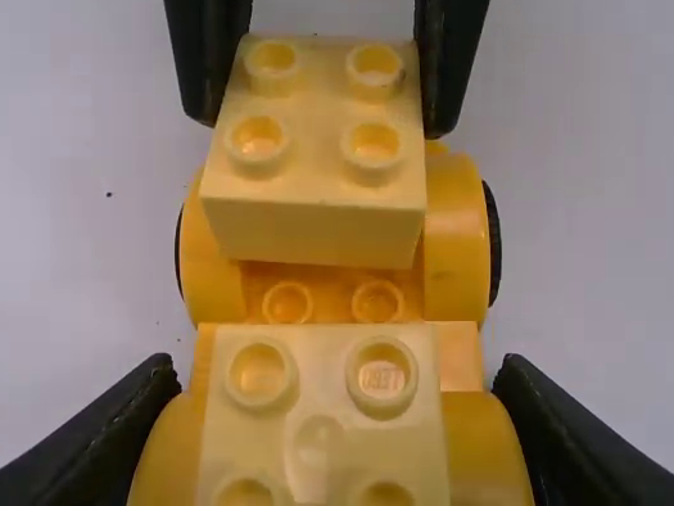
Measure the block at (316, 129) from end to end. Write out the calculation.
Actual span: about 3.9 cm
Endpoints: (309, 264), (321, 37)
Span in pixels = sqrt((321 - 309)^2 + (264 - 37)^2) = 227 px
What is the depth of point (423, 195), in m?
0.071
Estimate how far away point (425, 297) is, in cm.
8.7
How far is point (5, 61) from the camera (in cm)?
17.0
